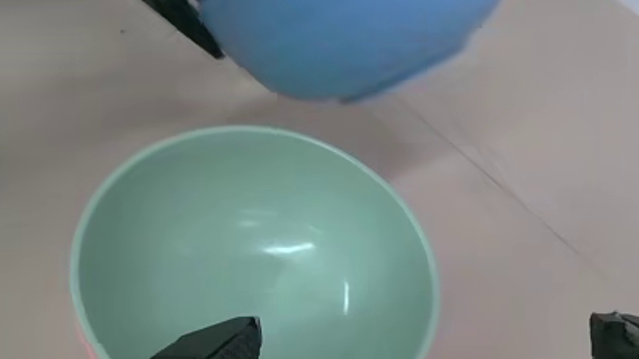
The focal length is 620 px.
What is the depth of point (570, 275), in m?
0.38
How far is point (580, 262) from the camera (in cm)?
39.4
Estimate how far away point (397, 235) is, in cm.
27.5
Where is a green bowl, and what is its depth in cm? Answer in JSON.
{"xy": [226, 221], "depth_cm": 27.6}
